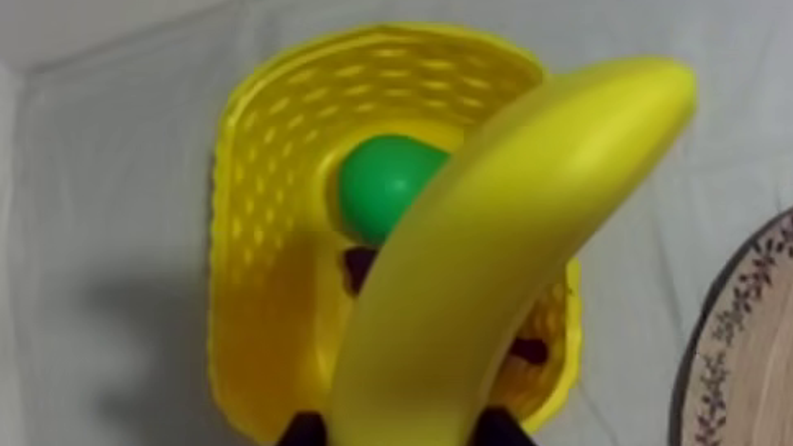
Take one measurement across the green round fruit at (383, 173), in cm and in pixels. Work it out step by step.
Physical size ≈ 7.0 cm
Edges: (342, 227), (411, 138)
Apparent size = √((411 − 342)² + (227 − 138)²) = 113 px
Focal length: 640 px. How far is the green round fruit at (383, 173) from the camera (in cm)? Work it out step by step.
Distance from the camera = focal length × physical size ÷ apparent size = 640 × 7.0 ÷ 113 = 39.6 cm
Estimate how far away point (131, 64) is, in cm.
48.7
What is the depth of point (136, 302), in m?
0.447
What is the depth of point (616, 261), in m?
0.404
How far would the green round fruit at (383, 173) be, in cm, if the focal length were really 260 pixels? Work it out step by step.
Distance from the camera = focal length × physical size ÷ apparent size = 260 × 7.0 ÷ 113 = 16.1 cm
